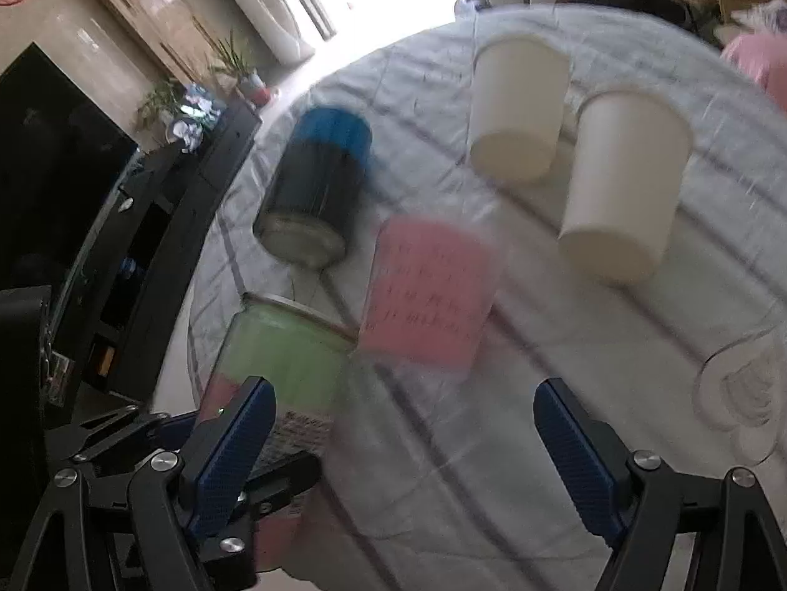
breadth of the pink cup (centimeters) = 5.7
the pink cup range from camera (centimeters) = 16.5
